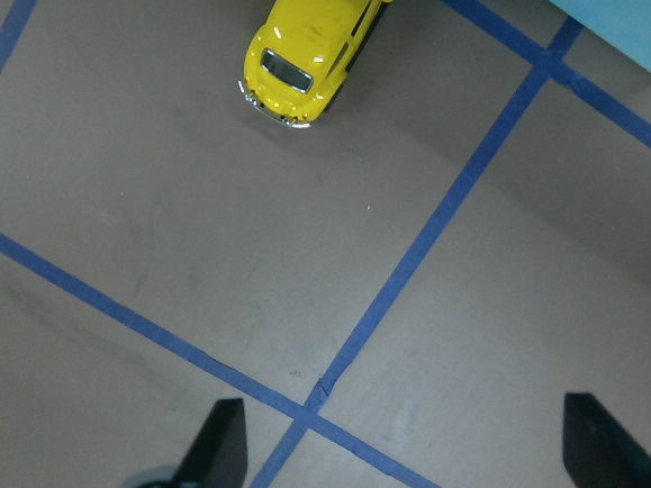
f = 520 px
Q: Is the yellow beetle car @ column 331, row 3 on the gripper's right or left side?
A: Left
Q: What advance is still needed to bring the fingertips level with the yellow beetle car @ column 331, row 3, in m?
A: 0.083 m
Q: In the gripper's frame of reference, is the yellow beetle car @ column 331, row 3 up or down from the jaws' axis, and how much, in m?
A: Up by 0.146 m
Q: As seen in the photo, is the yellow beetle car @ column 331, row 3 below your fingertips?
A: No
